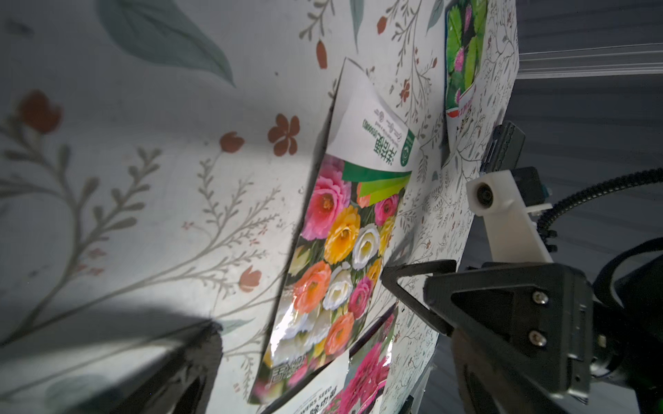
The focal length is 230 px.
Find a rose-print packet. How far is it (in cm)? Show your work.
Location: (367, 167)
Edges: (304, 378), (383, 100)
Apparent size = √((383 - 304)² + (378 - 100)²) = 289 px
Physical size ≈ 18.0 cm
Depth = focal length · physical size / apparent size = 230 · 18.0 / 289 = 14.3 cm
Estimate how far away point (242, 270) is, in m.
0.10
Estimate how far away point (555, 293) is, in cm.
12.9
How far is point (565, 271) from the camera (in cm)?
13.1
